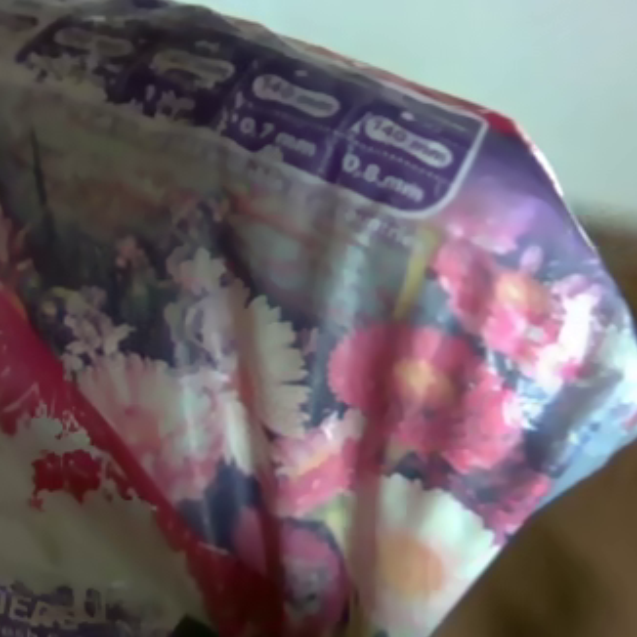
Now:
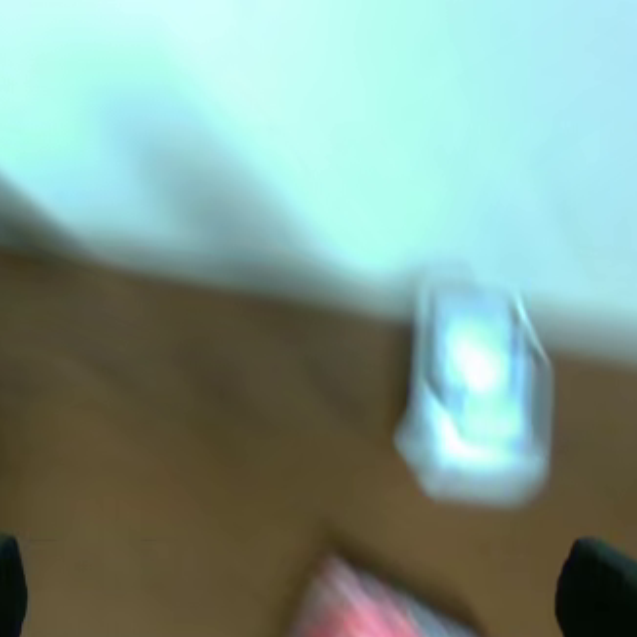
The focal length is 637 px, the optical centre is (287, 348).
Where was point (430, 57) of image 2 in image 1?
out of view
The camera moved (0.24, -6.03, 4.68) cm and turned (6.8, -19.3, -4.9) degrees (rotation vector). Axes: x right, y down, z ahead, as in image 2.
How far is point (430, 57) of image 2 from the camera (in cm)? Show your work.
In image 1: out of view, so can't triangulate
Depth ≈ 37.9 cm
